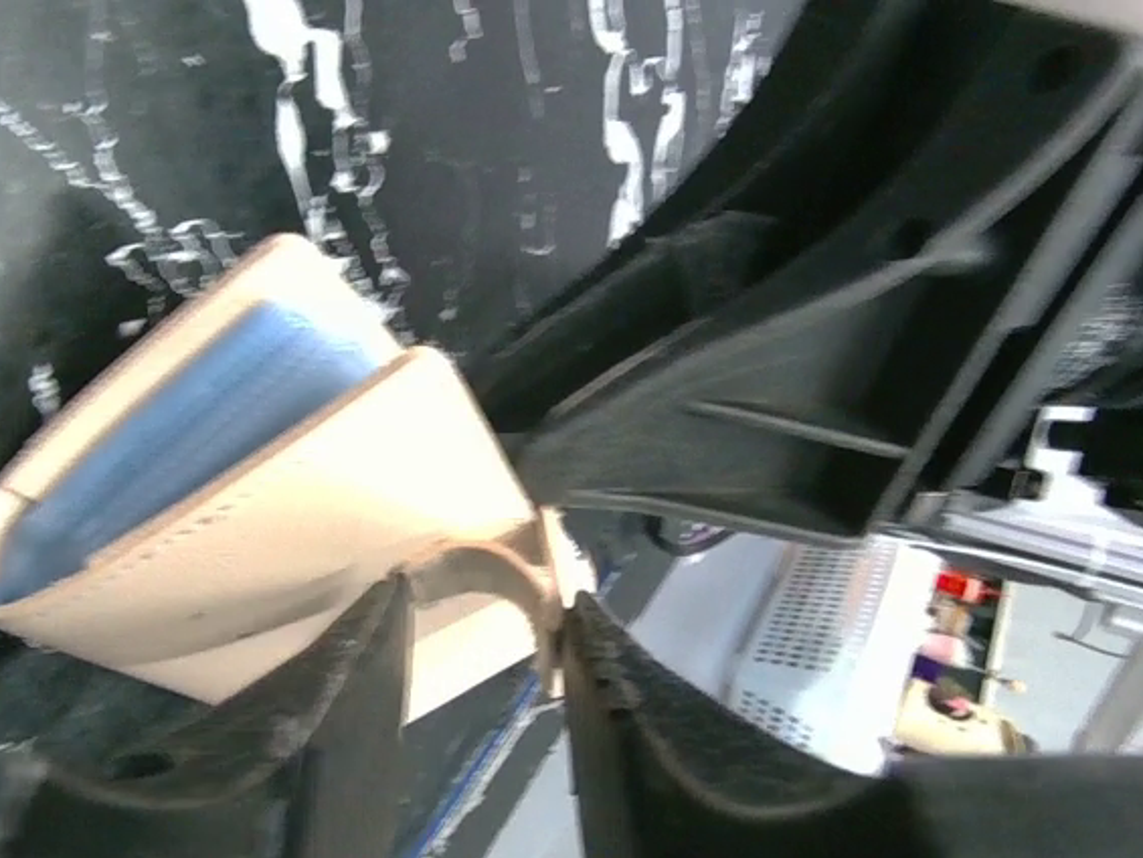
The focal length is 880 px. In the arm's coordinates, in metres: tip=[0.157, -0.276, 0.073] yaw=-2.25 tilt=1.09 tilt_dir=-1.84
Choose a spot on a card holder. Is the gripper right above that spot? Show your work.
Card holder: at (272, 466)
Where the gripper would land: (478, 598)
Offset right in the image ≈ -0.026 m
Offset up in the image ≈ 0.033 m
Image right, in the arm's axes = (cos(yaw), sin(yaw)) = (cos(-2.25), sin(-2.25)) = (-0.628, -0.778)
Image up, in the arm's axes = (-sin(yaw), cos(yaw)) = (0.778, -0.628)
Move = offset right × image right + offset up × image up = -0.026 × (-0.628, -0.778) + 0.033 × (0.778, -0.628) = (0.042, 0.000) m
Goal = tip + move = (0.157, -0.276) + (0.042, 0.000) = (0.199, -0.276) m
Length of the move = √(0.042² + 0.000²) = 0.042 m
Lined up (within 0.02 m)? 0.042 ≥ 0.02, so no
